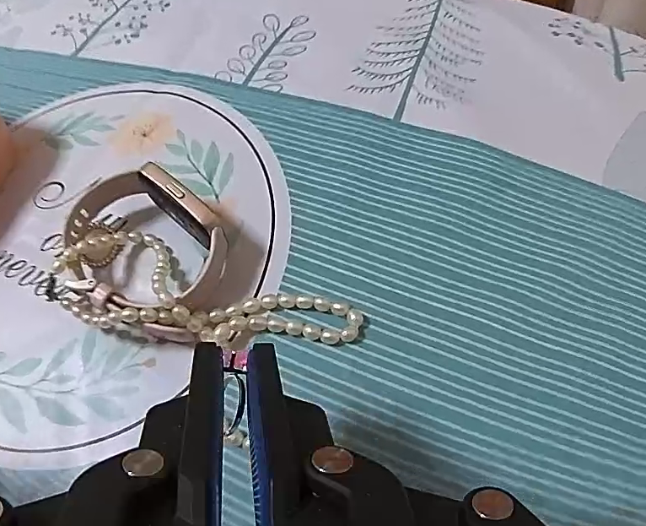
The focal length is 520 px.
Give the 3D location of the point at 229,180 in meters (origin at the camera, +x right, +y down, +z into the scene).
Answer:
(-0.040, -0.036, 0.223)

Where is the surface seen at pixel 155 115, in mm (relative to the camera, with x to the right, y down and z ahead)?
(-84, -76, 249)

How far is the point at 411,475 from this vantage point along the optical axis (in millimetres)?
156

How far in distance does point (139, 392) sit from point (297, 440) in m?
0.108

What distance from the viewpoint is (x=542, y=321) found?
0.596 feet

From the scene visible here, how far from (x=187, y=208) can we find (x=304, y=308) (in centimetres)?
5.6

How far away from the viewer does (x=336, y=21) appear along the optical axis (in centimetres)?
28.5

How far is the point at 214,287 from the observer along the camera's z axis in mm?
190

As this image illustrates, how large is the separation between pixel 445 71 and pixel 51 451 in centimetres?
25.2

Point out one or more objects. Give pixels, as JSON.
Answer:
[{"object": "thin hoop", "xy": [234, 407]}, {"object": "white pearl strand", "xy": [292, 310]}]

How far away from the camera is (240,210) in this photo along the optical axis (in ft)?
0.701

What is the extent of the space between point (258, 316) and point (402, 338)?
52 mm

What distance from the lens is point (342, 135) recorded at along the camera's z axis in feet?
0.766

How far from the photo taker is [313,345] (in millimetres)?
181

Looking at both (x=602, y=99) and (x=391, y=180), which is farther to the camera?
(x=602, y=99)

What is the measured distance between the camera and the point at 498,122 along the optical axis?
23.4 centimetres

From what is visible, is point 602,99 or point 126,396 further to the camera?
point 602,99
